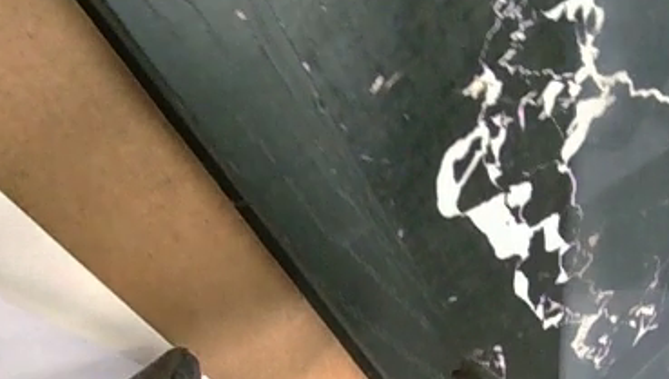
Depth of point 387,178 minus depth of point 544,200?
-3.7 centimetres

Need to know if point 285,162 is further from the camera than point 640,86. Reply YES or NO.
NO

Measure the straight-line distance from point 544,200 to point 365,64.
7.6 centimetres

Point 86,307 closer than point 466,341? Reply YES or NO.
YES

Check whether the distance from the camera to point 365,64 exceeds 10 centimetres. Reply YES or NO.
YES

